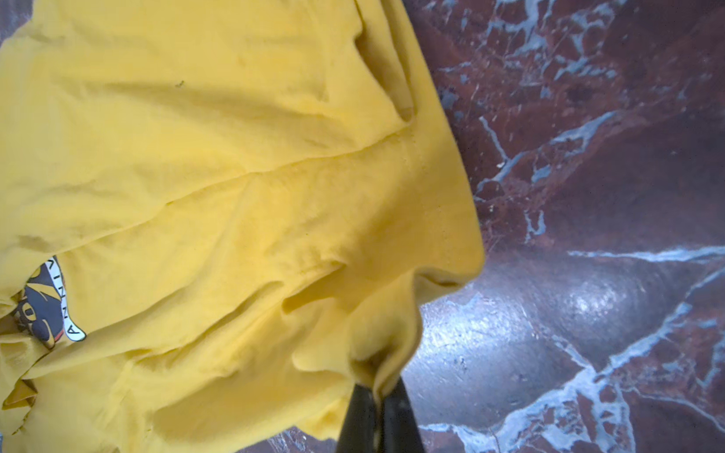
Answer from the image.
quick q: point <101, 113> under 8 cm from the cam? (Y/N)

N.

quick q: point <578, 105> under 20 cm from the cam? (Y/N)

Y.

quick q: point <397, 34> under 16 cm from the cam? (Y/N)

Y.

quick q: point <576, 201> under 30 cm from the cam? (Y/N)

Y.

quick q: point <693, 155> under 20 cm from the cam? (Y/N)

Y.

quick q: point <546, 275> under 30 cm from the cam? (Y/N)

Y.

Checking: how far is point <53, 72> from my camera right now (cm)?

Roughly 19.2 cm.

